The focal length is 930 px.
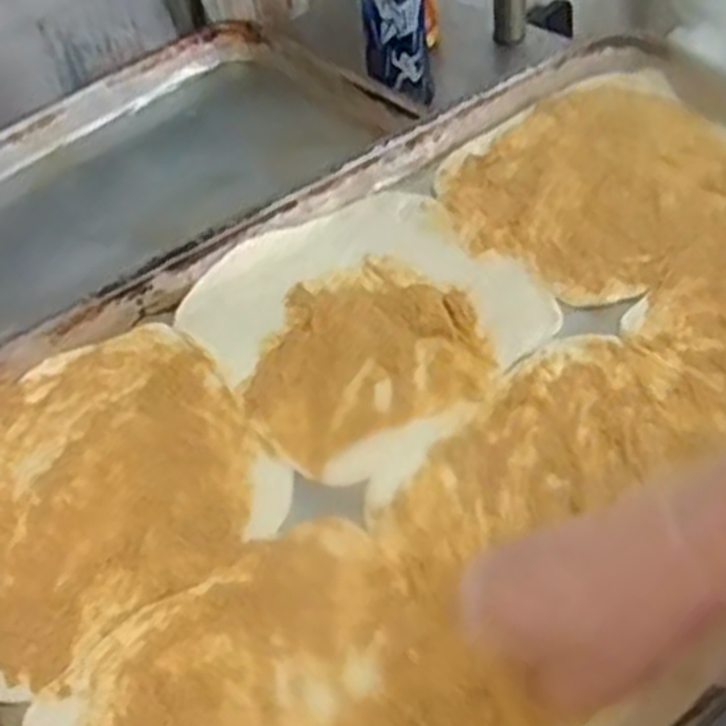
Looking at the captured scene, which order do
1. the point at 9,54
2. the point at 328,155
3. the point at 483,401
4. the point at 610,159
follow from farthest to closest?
1. the point at 9,54
2. the point at 328,155
3. the point at 610,159
4. the point at 483,401

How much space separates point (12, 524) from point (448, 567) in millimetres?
227

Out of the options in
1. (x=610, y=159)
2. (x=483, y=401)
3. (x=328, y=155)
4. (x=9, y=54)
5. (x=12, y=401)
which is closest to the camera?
(x=483, y=401)

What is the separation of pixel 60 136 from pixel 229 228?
0.255 metres

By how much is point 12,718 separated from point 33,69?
0.795 meters

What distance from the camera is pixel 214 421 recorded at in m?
0.516

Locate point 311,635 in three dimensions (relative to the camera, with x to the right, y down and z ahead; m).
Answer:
(-0.024, 0.126, 0.416)

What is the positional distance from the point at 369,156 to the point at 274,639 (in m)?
0.340

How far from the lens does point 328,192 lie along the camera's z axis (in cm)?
62.9

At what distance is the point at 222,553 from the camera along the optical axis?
1.483ft

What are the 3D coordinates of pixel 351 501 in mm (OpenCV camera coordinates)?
(-6, 71, 467)

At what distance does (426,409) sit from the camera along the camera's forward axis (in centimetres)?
49.5

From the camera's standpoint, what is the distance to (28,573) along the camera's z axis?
458 millimetres

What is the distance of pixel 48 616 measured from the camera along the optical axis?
438 millimetres

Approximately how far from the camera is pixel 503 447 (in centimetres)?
47.4

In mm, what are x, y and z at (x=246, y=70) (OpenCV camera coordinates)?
(-95, -238, 847)

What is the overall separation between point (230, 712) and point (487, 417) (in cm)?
19.8

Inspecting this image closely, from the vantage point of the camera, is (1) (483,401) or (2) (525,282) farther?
(2) (525,282)

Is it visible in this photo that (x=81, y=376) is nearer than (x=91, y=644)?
No

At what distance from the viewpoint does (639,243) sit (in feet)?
1.876

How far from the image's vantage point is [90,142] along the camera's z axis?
791mm

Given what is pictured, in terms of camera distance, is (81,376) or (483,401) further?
(81,376)

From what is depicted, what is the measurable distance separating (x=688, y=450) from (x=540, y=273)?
15.6cm
